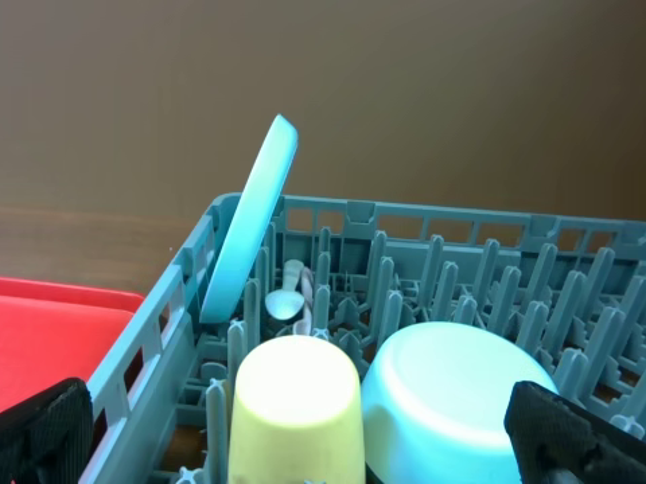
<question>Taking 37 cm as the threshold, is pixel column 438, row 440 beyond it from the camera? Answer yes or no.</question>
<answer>no</answer>
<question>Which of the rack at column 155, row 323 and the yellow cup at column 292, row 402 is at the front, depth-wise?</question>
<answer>yellow cup</answer>
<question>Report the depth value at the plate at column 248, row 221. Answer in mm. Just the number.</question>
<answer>290</answer>
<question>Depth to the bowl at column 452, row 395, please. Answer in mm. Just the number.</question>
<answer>230</answer>
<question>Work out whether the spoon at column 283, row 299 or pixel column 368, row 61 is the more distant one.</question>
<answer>pixel column 368, row 61</answer>
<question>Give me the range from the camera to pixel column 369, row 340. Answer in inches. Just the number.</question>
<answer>15.9</answer>
